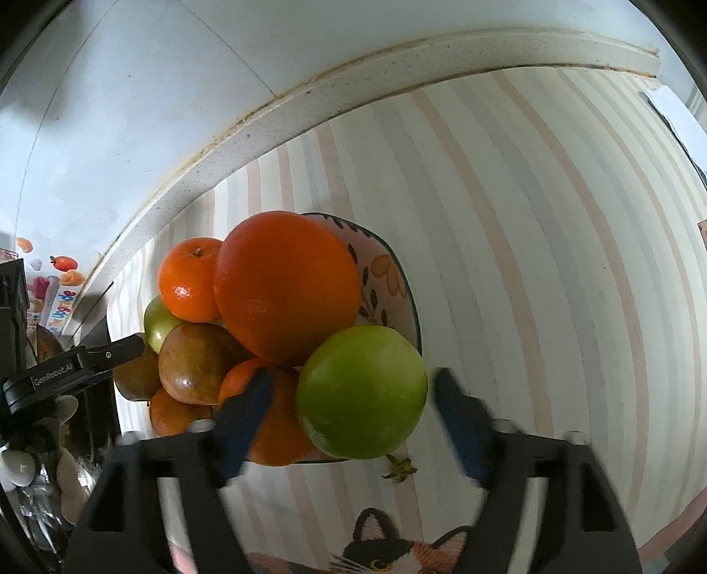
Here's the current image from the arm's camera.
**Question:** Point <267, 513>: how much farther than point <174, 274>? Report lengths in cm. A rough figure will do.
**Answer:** approximately 3 cm

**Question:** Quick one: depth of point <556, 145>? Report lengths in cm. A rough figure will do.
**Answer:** approximately 14 cm

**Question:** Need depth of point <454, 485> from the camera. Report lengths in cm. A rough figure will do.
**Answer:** approximately 13 cm

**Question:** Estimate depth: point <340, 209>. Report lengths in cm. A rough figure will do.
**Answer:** approximately 19 cm

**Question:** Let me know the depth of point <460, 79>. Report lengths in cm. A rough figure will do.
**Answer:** approximately 17 cm

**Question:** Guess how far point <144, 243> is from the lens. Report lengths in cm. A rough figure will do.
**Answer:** approximately 30 cm

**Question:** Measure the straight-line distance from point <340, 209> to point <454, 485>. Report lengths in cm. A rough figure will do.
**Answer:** approximately 20 cm

